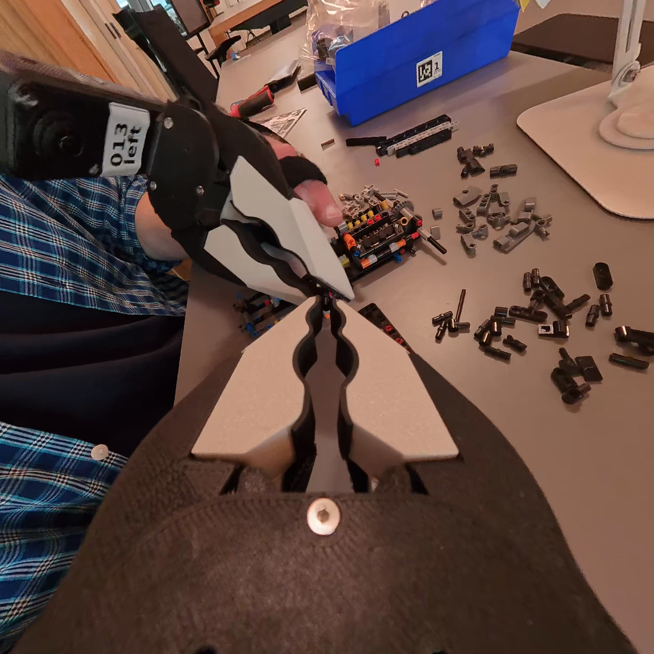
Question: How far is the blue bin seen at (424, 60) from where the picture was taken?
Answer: 41.7cm

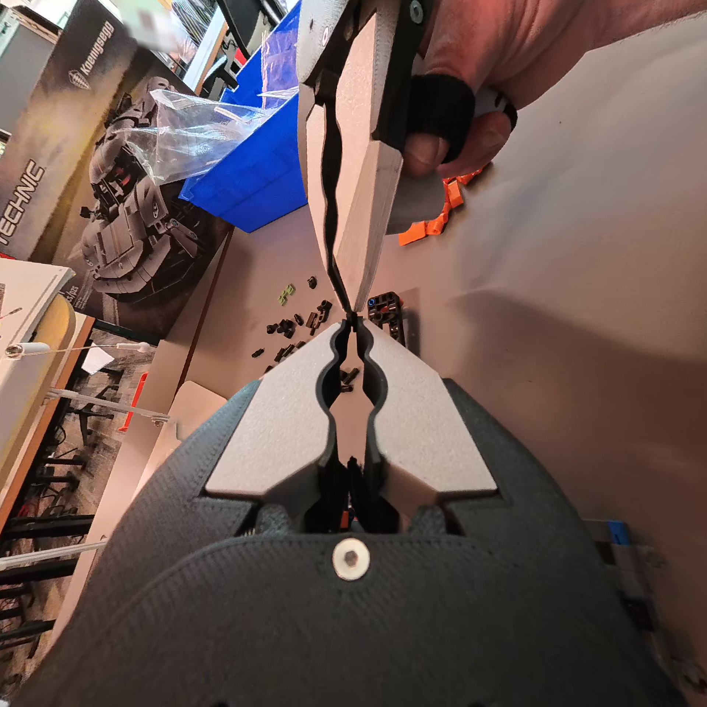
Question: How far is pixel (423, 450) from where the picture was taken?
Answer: 7.2cm

